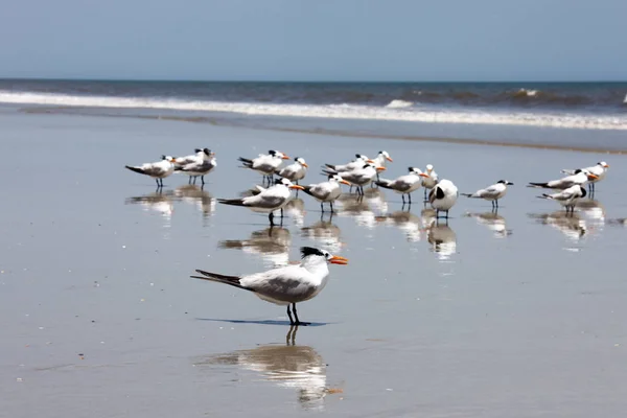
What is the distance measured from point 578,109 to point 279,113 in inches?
561

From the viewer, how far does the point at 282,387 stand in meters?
6.45

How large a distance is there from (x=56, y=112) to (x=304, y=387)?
39.0 metres

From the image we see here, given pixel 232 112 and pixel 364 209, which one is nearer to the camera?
pixel 364 209

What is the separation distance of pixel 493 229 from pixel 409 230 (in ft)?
3.77

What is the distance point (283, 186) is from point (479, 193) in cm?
380

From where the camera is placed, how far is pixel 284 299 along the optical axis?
8.16 meters

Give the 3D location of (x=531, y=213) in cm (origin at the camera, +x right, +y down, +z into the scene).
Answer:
(333, 7, 1539)

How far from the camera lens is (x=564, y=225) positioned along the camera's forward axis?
14.2 metres

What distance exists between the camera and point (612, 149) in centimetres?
2598

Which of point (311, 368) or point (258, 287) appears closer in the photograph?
point (311, 368)

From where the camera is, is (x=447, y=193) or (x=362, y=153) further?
(x=362, y=153)

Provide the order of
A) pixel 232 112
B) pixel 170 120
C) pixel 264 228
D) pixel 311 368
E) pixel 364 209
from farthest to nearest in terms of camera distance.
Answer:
1. pixel 232 112
2. pixel 170 120
3. pixel 364 209
4. pixel 264 228
5. pixel 311 368

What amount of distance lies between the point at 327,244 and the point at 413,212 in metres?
4.01

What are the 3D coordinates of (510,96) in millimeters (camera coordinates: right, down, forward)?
(11246, -6414, 57438)

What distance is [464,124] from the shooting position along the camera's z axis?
37.5 m

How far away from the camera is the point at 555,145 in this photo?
2703 cm

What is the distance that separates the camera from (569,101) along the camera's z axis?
173ft

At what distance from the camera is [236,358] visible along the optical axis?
278 inches

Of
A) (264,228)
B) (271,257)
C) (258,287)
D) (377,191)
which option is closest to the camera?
(258,287)

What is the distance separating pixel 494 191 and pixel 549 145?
1157 centimetres

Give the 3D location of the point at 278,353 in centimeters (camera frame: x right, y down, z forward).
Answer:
(-25, 105, 729)

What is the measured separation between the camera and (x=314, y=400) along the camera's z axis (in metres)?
6.18
